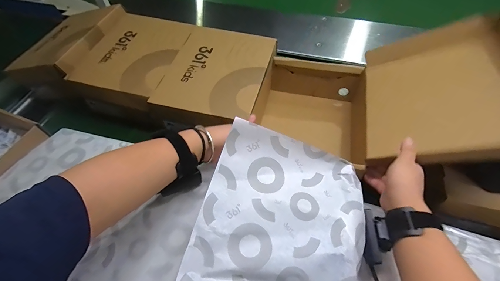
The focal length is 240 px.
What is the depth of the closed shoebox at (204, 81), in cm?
62.3
